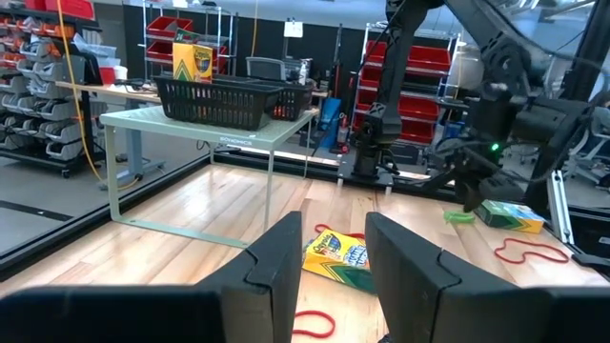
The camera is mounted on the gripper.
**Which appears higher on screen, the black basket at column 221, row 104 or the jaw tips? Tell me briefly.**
The black basket at column 221, row 104 is higher in the photo.

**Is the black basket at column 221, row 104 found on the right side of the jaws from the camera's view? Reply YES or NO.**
NO

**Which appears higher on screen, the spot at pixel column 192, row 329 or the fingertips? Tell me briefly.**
In the photo, the fingertips appear higher than the spot at pixel column 192, row 329.

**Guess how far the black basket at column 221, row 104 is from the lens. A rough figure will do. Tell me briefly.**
Around 15in.

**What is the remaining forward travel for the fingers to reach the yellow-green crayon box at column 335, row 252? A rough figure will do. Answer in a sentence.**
It's 9in.

